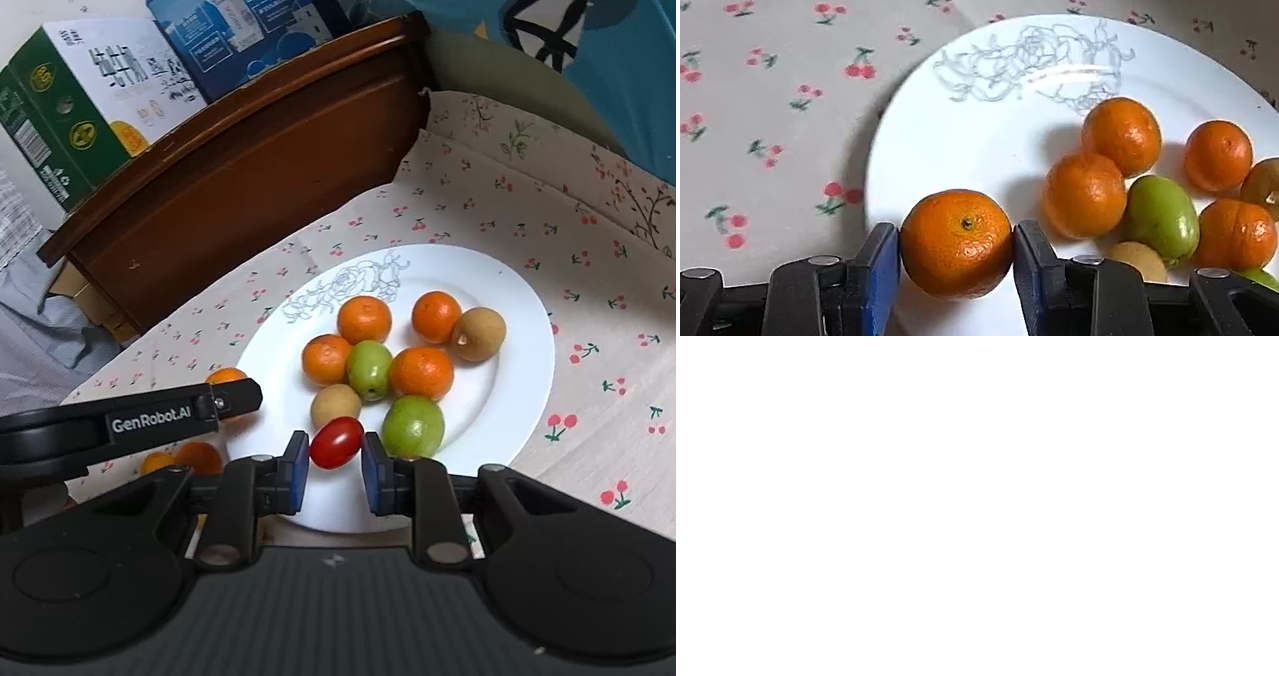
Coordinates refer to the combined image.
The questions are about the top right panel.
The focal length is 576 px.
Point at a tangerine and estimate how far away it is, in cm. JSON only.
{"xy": [955, 244], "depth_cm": 14.0}
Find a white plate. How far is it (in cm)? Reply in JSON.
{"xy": [980, 119], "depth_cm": 23.6}
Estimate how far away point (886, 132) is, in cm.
21.5
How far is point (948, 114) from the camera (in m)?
0.231
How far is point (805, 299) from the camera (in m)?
0.086
